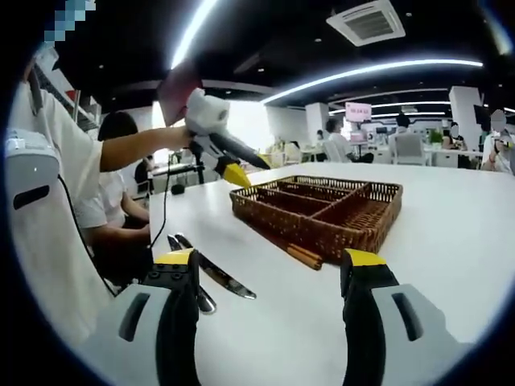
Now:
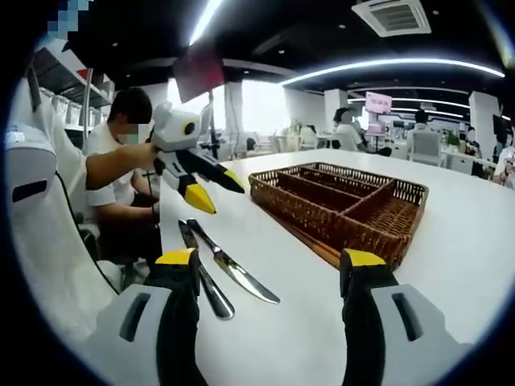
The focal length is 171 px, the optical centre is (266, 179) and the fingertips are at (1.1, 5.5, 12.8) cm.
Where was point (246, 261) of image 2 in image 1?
[227, 265]
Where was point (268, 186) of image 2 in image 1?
[247, 200]
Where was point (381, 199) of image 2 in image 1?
[355, 202]
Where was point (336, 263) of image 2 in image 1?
[312, 263]
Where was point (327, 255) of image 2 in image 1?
[301, 256]
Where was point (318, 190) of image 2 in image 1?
[294, 200]
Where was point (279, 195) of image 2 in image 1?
[256, 206]
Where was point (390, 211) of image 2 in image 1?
[366, 213]
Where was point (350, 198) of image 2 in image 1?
[323, 204]
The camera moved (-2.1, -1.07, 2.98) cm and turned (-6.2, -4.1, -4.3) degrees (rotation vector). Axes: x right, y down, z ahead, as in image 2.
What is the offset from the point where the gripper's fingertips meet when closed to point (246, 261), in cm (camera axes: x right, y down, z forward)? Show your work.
Same point in image 1: (227, 265)
Lens distortion: too large to triangulate
Depth ≈ 19.5 cm
Right of the camera ≈ -2.4 cm
Down from the camera ≈ 10.3 cm
From the fingertips = (right, down, depth) - fingertips = (-2.4, 10.3, 19.5) - (1.1, 5.5, 12.8) = (-3.5, 4.8, 6.7) cm
Between the fingers? no
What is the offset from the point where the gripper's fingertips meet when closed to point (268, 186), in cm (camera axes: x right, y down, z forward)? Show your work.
Same point in image 1: (247, 200)
Lens distortion: small
Corrected for the turn = (247, 200) rotated by (6.2, 4.1, 4.3) degrees = (259, 180)
Parallax in x = 259 - 268 = -9 px, too small to triangulate
Depth ≈ 32.6 cm
Right of the camera = (x - centre x) * depth / focal length = (268 - 266) * 32.6 / 171 = 0.4 cm
Down from the camera = (y - centre y) * depth / focal length = (186 - 179) * 32.6 / 171 = 1.3 cm
From the fingertips = (right, down, depth) - fingertips = (0.4, 1.3, 32.6) - (1.1, 5.5, 12.8) = (-0.7, -4.2, 19.8) cm
Between the fingers? no
